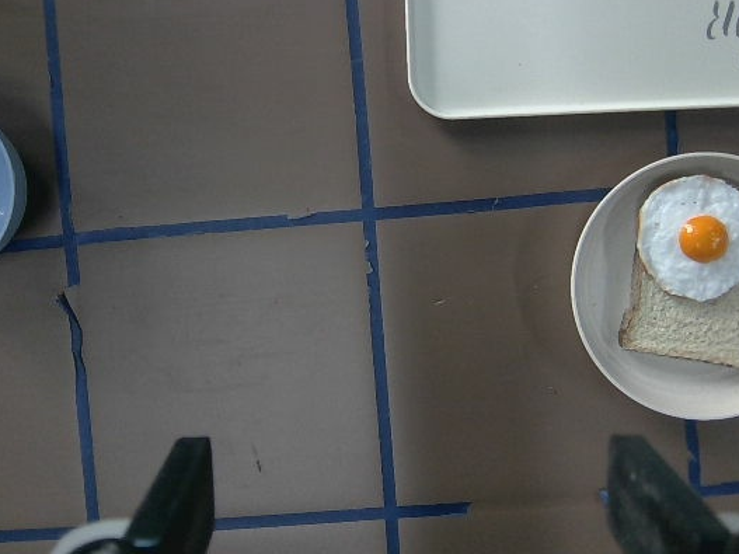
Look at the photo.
1. Could the gripper sweep through the whole right half of the photo and hit the bread at [725, 330]?
yes
2. Poking the bread at [725, 330] so it moves away from the image's vertical centre line: left or right side?
left
